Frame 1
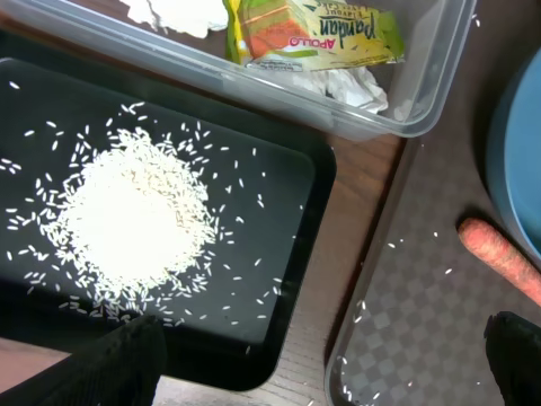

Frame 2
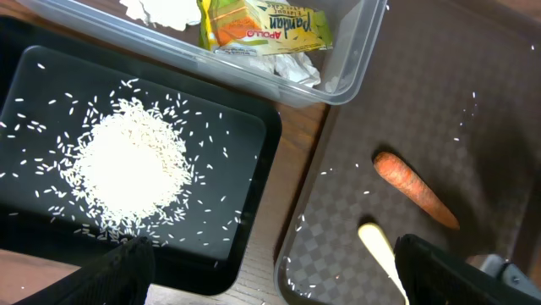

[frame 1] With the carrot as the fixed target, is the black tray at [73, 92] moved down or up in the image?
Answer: down
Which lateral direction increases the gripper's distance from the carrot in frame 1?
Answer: left
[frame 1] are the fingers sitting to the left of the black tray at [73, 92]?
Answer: no
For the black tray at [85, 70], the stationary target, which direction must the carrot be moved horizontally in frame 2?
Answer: left
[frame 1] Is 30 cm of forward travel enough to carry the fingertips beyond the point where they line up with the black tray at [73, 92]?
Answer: yes
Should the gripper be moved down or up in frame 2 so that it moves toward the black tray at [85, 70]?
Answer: up
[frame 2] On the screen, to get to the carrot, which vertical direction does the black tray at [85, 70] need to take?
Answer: down
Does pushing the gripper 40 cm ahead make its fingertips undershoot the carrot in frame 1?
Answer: no
